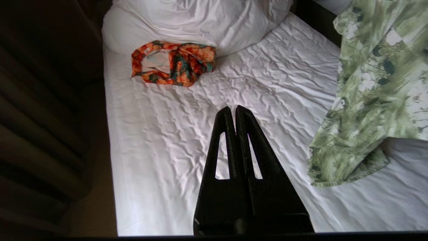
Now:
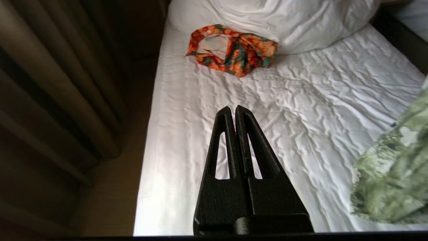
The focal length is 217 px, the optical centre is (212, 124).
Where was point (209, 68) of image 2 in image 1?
[157, 84]
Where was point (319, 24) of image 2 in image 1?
[247, 22]
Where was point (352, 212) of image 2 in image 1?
[311, 183]
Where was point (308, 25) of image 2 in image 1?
[238, 25]
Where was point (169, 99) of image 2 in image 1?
[125, 125]
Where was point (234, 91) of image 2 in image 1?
[186, 101]
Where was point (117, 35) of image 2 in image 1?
[53, 69]
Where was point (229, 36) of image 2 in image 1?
[169, 50]
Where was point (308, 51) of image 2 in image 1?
[245, 48]
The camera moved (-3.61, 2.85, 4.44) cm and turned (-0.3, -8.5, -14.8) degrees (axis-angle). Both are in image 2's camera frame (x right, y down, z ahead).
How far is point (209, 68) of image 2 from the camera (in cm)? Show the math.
In image 1: (157, 84)
Lens distortion: small
Corrected for the turn = (157, 84) rotated by (0.3, 8.5, 14.8) degrees = (202, 75)
Shift in x = 202 − 209 = -7 px, too small to triangulate
Depth ≈ 105.5 cm
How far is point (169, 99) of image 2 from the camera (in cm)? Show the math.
In image 1: (125, 125)
Lens distortion: small
Corrected for the turn = (125, 125) rotated by (0.3, 8.5, 14.8) degrees = (163, 107)
Shift in y = 107 − 99 = 8 px, too small to triangulate
Depth ≈ 94.8 cm
